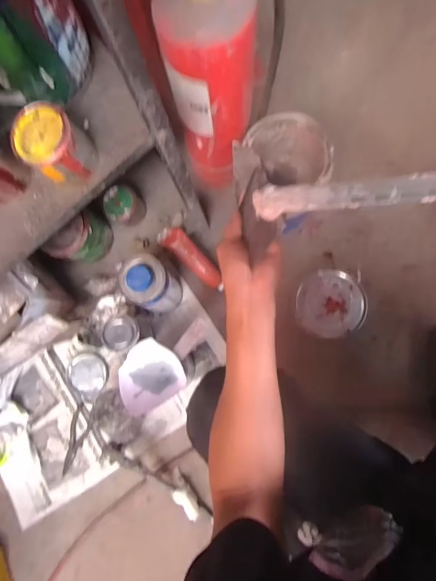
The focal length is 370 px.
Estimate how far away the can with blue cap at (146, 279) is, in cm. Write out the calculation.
Opposite edges: (127, 260), (172, 310)
Real size: about 13.3 cm
Size in the image = sqrt((172 - 127)^2 + (310 - 260)^2) = 67 px
Distance from the camera = focal length * real size / size in the image = 370 * 13.3 / 67 = 73.4 cm
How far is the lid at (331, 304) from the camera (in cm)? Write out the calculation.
Opposite edges: (295, 304), (367, 304)
Real size: about 15.3 cm
Size in the image = 367 - 295 = 72 px
Distance from the camera = focal length * real size / size in the image = 370 * 15.3 / 72 = 78.6 cm
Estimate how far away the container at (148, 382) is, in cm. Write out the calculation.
Opposite edges: (121, 401), (181, 361)
Real size: about 13.2 cm
Size in the image = sqrt((181 - 121)^2 + (401 - 361)^2) = 72 px
Distance from the camera = focal length * real size / size in the image = 370 * 13.2 / 72 = 67.8 cm
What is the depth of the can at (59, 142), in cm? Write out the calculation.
Opposite edges: (20, 110), (84, 180)
Real size: about 12.0 cm
Size in the image = sqrt((84 - 20)^2 + (180 - 110)^2) = 95 px
Distance from the camera = focal length * real size / size in the image = 370 * 12.0 / 95 = 46.7 cm
